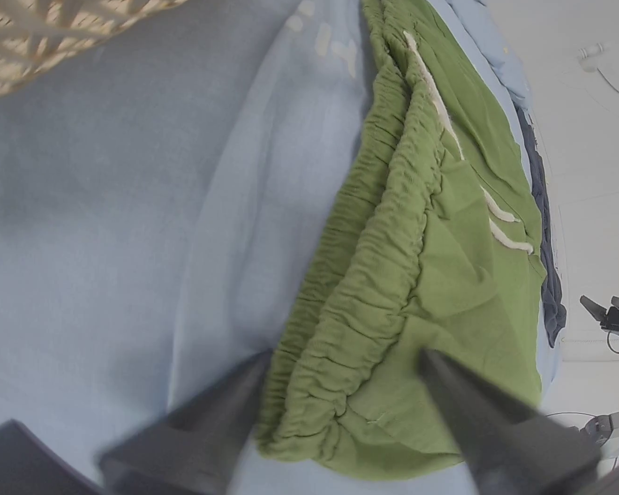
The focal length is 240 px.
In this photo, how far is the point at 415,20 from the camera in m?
0.129

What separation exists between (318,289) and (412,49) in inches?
5.71

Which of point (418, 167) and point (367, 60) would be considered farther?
point (367, 60)

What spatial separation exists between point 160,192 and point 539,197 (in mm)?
719

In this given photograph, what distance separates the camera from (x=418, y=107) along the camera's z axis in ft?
0.317

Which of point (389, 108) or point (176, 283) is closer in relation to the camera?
point (176, 283)

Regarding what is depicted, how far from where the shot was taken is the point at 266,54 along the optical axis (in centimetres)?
8.8

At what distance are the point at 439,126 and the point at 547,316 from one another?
1.920 ft

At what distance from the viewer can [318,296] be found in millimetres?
91

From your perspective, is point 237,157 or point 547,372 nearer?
point 237,157

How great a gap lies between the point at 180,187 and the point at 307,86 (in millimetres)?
73

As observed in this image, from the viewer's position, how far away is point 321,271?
9.3cm

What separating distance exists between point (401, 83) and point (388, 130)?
0.035 metres

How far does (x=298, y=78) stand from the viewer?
0.317ft

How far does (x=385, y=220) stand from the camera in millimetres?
88

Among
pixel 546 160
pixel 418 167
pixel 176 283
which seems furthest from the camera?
pixel 546 160

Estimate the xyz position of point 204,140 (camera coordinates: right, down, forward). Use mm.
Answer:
(-36, -35, 75)

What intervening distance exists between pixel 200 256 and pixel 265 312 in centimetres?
2.8

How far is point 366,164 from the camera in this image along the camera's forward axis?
99 millimetres

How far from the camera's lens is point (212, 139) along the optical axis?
0.076 m

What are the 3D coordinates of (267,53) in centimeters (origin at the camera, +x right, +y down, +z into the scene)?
(-2.1, -8.4, 8.8)

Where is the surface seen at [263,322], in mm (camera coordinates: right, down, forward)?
(-16, 26, 82)

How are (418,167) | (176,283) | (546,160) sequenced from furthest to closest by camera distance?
1. (546,160)
2. (418,167)
3. (176,283)
